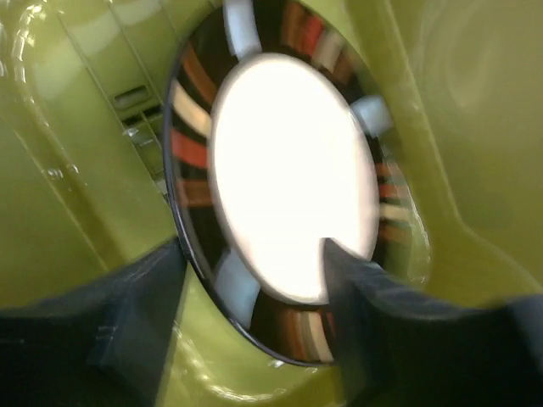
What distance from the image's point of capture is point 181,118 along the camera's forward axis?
131 mm

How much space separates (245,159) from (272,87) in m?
0.04

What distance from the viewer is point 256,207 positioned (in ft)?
0.52

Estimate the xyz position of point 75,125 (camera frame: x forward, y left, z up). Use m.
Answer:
(0.215, 0.123, 0.053)

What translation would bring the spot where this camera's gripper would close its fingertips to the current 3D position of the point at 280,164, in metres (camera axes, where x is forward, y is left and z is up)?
(0.021, -0.013, 0.038)

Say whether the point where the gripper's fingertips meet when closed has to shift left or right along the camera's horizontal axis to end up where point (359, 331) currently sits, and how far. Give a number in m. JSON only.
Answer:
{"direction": "right", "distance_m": 0.030}

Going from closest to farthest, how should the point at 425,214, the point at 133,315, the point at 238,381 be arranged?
1. the point at 133,315
2. the point at 238,381
3. the point at 425,214

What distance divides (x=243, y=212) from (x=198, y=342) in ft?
0.48

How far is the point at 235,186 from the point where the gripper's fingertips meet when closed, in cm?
2.7

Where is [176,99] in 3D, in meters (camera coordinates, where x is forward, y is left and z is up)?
(0.130, 0.035, 0.042)

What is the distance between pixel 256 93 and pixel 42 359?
0.14m

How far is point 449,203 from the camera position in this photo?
0.879 feet

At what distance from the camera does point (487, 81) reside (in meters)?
0.20

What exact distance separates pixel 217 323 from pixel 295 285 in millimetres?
111

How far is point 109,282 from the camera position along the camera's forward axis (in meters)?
0.09

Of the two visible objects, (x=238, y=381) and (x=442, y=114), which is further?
(x=238, y=381)

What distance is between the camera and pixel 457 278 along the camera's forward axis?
0.29 m

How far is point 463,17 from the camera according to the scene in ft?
0.65

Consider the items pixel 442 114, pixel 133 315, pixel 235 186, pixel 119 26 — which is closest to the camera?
pixel 133 315

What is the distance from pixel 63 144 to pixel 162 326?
157 mm

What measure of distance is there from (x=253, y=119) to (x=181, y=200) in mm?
58

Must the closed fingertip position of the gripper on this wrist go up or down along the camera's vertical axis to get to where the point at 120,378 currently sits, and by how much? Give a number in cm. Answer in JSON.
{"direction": "down", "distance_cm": 2.7}

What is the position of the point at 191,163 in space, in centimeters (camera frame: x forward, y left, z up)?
(13.3, 2.9, 1.7)

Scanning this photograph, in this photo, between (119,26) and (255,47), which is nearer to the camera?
(255,47)

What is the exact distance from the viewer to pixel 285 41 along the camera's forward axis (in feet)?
0.57

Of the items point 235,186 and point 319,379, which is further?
point 319,379

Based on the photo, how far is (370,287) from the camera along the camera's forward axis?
0.09 metres
